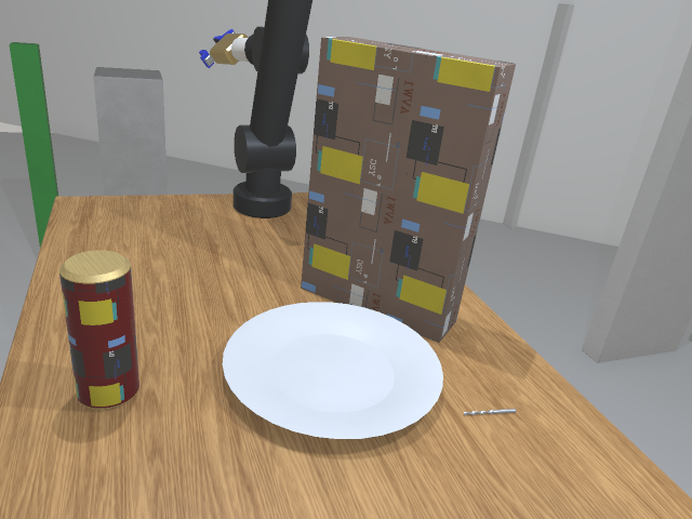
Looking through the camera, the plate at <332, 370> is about 56.1cm away.
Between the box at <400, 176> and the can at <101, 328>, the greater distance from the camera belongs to the box.
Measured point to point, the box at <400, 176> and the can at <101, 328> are 32.7cm apart.
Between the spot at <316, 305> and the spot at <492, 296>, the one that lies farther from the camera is the spot at <492, 296>.
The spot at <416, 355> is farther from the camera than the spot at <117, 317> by 13.7cm.
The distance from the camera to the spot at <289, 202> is 92.9cm.
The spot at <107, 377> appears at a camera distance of 46.6cm.
